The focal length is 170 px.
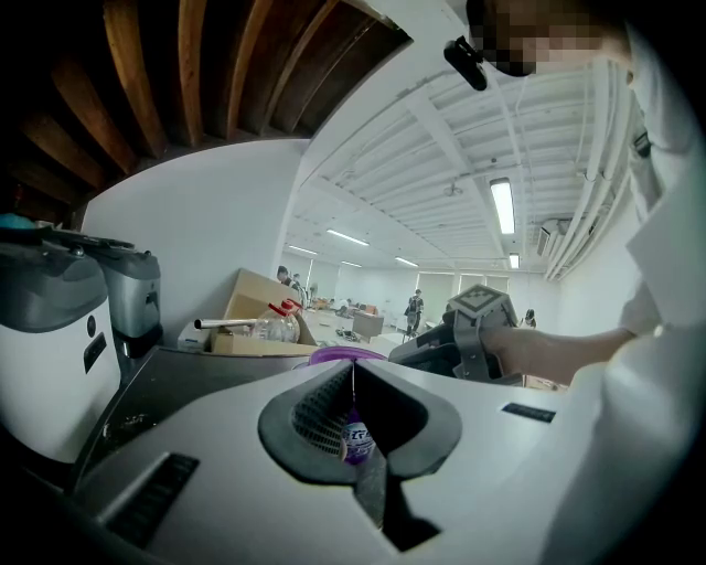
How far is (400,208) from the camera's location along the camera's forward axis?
272.5 centimetres

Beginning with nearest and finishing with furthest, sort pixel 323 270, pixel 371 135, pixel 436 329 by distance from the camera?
1. pixel 436 329
2. pixel 371 135
3. pixel 323 270

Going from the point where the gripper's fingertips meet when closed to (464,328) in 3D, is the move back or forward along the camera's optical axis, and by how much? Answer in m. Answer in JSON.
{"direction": "forward", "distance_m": 0.067}

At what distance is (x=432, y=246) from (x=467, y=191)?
219.7 centimetres

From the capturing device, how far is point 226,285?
1.153 m

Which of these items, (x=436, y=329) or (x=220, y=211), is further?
(x=220, y=211)

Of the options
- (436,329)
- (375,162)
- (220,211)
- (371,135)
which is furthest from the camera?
(375,162)

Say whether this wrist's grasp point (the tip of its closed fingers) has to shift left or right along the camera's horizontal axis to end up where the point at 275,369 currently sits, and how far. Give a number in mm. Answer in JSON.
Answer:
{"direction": "left", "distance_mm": 245}

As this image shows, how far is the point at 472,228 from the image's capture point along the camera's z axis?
271.3 centimetres

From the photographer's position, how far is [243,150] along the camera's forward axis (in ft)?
3.367

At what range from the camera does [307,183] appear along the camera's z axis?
2020 mm

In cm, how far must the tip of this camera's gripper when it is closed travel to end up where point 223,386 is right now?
41.6

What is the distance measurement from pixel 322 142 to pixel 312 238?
3461 millimetres

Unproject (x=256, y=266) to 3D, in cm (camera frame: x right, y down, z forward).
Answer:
(-82.2, -11.4, 130.6)

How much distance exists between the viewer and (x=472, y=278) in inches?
161.88

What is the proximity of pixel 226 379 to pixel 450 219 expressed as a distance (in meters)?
3.381

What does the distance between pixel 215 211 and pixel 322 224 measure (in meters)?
3.040

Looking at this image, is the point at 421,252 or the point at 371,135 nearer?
the point at 371,135

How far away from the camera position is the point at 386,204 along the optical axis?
2.721 m

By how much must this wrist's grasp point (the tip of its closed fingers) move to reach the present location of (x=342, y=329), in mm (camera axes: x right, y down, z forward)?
(-311, 1406, 4664)

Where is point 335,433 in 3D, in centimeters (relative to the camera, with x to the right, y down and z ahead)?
(-1.0, 9.3, 8.0)

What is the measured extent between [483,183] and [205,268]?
2.924 m

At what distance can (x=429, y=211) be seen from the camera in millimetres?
2605

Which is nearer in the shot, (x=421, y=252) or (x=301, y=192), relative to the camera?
(x=301, y=192)

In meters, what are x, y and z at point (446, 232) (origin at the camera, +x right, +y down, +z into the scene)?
(1.960, -1.001, 3.168)

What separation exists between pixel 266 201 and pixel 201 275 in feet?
2.644

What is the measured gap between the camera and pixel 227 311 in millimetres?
767
